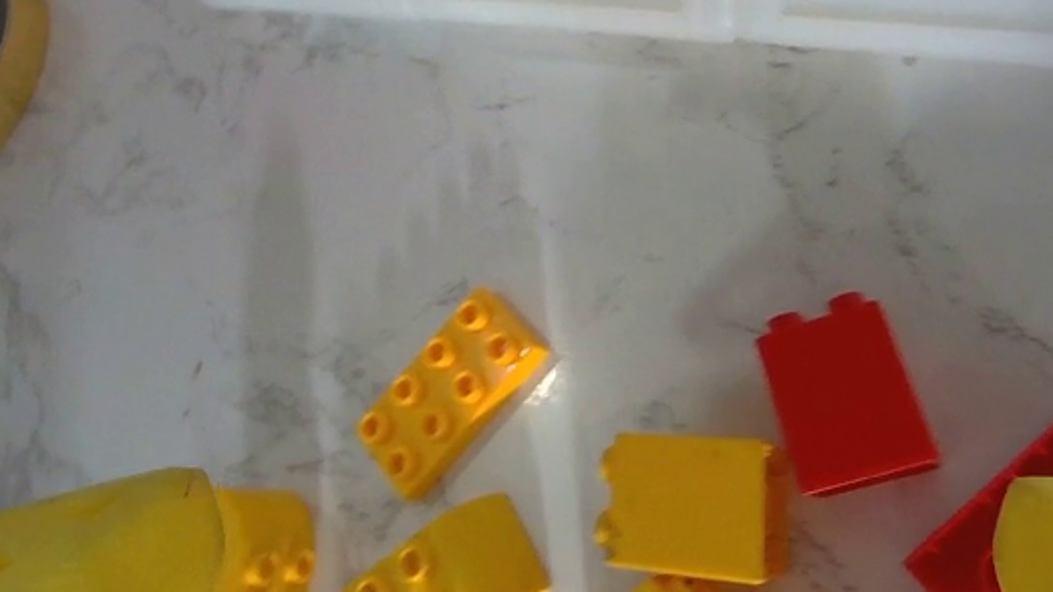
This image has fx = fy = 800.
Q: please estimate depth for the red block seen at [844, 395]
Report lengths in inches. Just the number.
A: 7.3
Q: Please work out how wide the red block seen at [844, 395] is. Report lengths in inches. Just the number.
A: 1.2
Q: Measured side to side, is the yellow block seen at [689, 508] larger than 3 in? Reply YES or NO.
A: NO
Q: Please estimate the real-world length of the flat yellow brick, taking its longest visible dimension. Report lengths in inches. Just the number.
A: 2.6
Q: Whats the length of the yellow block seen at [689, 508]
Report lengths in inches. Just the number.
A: 1.8
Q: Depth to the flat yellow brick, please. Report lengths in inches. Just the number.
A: 9.9
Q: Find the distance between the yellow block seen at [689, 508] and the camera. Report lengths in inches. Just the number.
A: 7.4
